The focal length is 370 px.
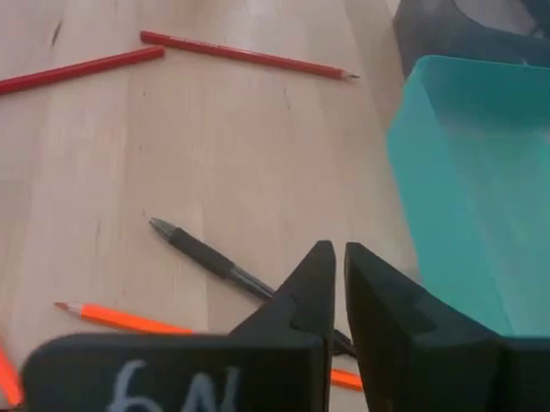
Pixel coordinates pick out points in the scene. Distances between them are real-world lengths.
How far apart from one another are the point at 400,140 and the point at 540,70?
11.7cm

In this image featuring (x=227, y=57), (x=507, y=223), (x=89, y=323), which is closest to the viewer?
(x=89, y=323)

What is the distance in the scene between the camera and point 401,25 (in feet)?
1.104

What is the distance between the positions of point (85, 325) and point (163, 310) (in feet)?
0.124

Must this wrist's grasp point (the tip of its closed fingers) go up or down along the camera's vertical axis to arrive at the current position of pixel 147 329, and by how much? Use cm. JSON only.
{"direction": "down", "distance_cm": 4.6}

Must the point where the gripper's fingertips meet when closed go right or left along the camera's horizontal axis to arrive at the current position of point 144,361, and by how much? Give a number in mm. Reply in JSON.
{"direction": "left", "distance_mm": 30}

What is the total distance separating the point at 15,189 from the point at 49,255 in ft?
0.155

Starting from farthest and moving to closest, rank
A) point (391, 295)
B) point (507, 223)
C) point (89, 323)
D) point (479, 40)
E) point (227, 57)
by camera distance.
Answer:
point (227, 57) → point (507, 223) → point (479, 40) → point (89, 323) → point (391, 295)

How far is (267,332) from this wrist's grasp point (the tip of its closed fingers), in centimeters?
5.3

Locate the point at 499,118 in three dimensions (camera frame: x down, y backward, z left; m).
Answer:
(-0.074, -0.301, -0.190)

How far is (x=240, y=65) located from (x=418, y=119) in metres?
0.147

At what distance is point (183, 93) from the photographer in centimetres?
27.5

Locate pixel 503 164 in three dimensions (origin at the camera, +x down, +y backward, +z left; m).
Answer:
(-0.035, -0.298, -0.192)

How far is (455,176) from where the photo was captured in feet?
0.650

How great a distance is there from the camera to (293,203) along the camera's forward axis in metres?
0.248

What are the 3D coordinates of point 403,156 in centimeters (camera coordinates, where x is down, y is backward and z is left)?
(-3.5, -25.7, -9.1)

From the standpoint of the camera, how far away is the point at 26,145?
0.773 feet

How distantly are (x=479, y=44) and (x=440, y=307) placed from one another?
0.255 metres

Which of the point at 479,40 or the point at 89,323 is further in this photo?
the point at 479,40

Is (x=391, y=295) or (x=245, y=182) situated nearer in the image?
(x=391, y=295)

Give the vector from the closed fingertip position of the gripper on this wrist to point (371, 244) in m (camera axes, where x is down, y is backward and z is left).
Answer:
(0.008, -0.136, -0.046)

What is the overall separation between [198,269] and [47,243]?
0.082 meters

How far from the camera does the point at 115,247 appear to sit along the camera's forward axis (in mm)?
216

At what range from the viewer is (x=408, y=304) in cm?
6.8

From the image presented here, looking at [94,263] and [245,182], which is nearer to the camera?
[94,263]

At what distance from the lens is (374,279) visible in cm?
7.9

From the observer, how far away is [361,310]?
8.6 cm
